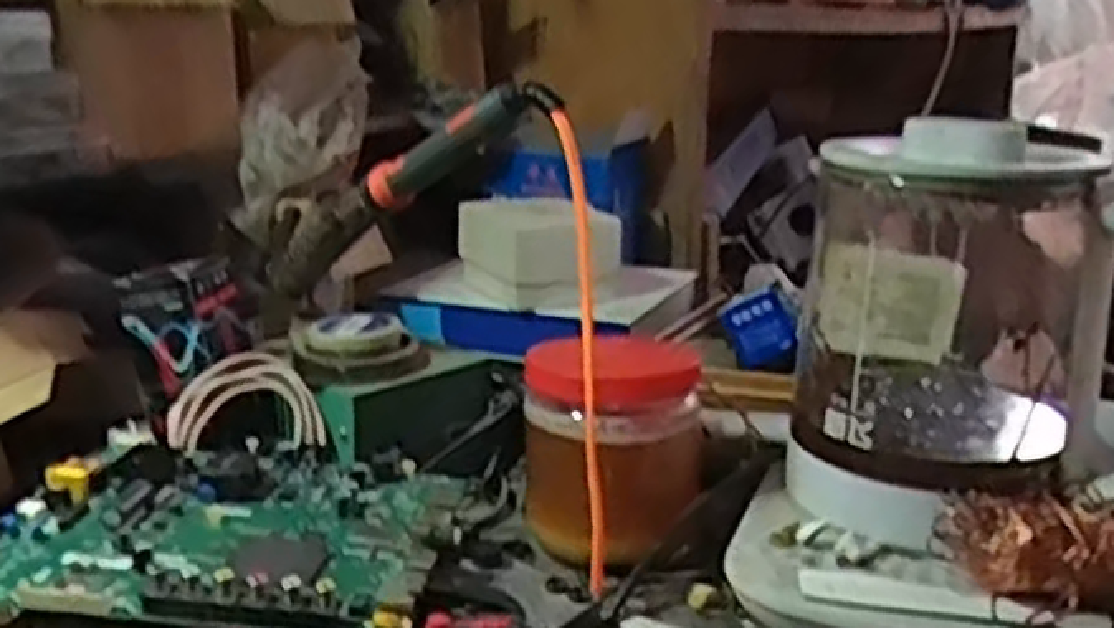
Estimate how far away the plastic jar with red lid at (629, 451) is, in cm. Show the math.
Edge pixels: (612, 335), (612, 566)
Physical size across the line of sight ≈ 12.1 cm
Size in the image = 566 − 335 = 231 px
Focal length ≈ 1180 px
Depth = focal length × physical size ÷ size in the image = 1180 × 12.1 ÷ 231 = 61.8 cm
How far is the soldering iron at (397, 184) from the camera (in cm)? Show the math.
Edge pixels: (269, 283), (517, 86)
Physical size across the line of sight ≈ 17.4 cm
Size in the image = √((517 − 269)² + (283 − 86)²) = 317 px
Depth = focal length × physical size ÷ size in the image = 1180 × 17.4 ÷ 317 = 64.8 cm
